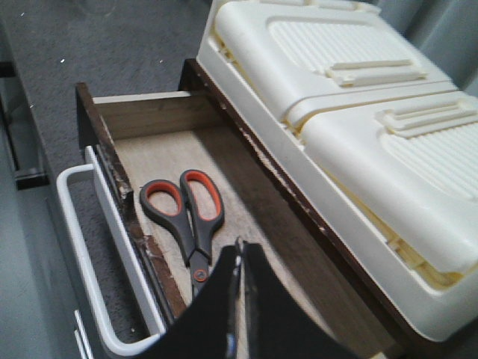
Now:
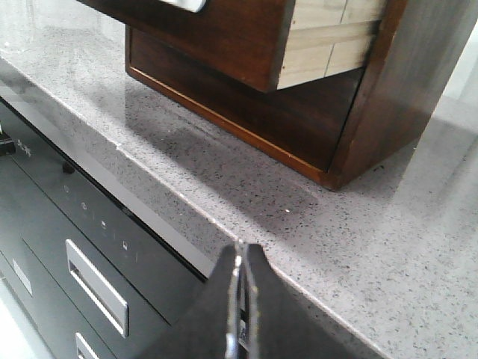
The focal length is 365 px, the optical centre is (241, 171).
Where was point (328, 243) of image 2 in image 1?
out of view
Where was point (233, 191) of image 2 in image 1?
out of view
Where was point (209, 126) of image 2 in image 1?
hidden
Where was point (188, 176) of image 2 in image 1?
out of view
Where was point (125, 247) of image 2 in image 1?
out of view
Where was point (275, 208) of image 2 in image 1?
out of view
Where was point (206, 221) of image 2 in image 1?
out of view
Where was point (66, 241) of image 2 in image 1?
[77, 311]
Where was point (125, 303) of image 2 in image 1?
out of view
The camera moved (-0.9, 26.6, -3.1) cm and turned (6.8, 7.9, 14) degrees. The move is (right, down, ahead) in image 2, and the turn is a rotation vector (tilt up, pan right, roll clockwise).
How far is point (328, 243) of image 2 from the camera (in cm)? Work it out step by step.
In image 1: out of view, so can't triangulate
Depth by eye ≈ 28.5 cm
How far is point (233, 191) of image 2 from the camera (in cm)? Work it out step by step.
In image 1: out of view, so can't triangulate
Depth by eye ≈ 32.3 cm
